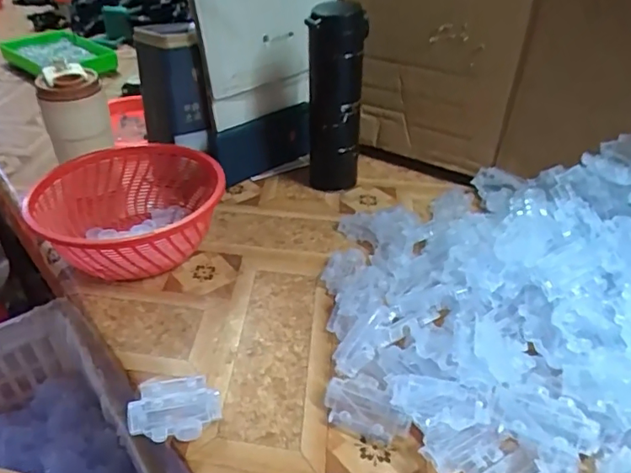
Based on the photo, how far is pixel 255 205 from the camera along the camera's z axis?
680 millimetres

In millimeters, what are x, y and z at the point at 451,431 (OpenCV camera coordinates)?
(96, 138, 377)

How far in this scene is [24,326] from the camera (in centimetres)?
90.7

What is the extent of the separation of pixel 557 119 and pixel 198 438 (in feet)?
1.89

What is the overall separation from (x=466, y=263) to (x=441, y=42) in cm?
31.1

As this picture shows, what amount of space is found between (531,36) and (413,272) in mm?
300

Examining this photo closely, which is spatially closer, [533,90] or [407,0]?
[533,90]

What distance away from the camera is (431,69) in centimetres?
66.8

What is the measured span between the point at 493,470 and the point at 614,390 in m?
0.10

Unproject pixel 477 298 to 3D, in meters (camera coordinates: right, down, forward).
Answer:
(0.140, 0.054, 0.464)

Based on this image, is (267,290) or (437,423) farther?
(267,290)

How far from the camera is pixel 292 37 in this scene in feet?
2.17

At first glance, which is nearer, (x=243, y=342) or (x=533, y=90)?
(x=243, y=342)

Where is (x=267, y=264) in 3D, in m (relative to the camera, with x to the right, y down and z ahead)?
(-0.054, 0.031, 0.583)

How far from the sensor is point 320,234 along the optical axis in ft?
2.05

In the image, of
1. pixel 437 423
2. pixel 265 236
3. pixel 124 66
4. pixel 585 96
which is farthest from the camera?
pixel 124 66

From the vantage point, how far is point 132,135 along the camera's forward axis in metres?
0.85

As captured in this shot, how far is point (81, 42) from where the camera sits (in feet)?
3.87

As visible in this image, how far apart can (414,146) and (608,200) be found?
0.891 ft

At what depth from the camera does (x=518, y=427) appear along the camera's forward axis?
1.240 ft

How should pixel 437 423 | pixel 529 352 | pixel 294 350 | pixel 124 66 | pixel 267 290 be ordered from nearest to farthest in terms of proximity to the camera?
pixel 437 423, pixel 529 352, pixel 294 350, pixel 267 290, pixel 124 66

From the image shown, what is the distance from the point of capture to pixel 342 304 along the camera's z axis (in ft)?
1.64
